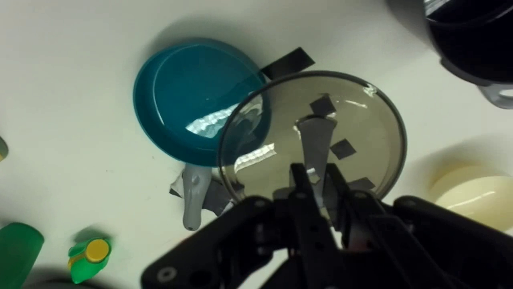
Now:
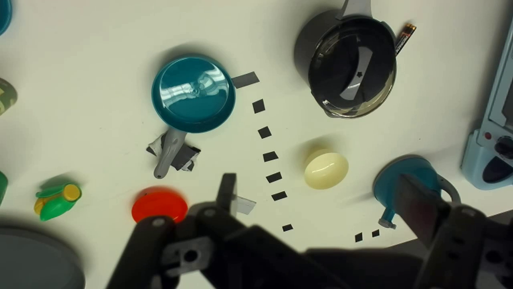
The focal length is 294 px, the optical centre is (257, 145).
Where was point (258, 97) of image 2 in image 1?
[319, 92]
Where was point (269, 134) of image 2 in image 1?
[352, 151]
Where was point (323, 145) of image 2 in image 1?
[466, 158]
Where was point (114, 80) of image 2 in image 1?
[96, 105]
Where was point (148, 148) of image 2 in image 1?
[171, 190]
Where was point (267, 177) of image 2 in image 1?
hidden
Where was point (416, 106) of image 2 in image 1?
out of view
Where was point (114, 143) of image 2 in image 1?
[129, 187]
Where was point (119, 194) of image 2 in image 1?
[158, 245]
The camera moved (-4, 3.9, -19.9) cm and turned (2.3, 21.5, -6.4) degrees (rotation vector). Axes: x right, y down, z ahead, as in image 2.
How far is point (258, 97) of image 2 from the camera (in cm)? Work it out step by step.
Match in image 1: (319, 92)
Lens distortion: small
Without the rotation = (319, 92) rotated by (-2.3, -21.5, 6.4) degrees = (212, 106)
Disparity in x = 212 - 258 = -46 px
Pixels from centre = 212 - 257 = -45 px
Depth = (focal length × move right - pixels from centre × move ahead) / disparity = (294 × (-4) - (-45) × (-19.9)) / (-46) = (-1176 - 895.5) / (-46) = -2071.5 / (-46) = 45.0 cm
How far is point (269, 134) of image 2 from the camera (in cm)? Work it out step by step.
Match in image 1: (352, 151)
Lens distortion: small
Without the rotation = (352, 151) rotated by (-2.3, -21.5, 6.4) degrees = (237, 166)
Disparity in x = 237 - 269 = -32 px
Pixels from centre = 237 - 257 = -20 px
Depth = (focal length × move right - pixels from centre × move ahead) / disparity = (294 × (-4) - (-20) × (-19.9)) / (-32) = (-1176 - 398) / (-32) = -1574 / (-32) = 49.2 cm
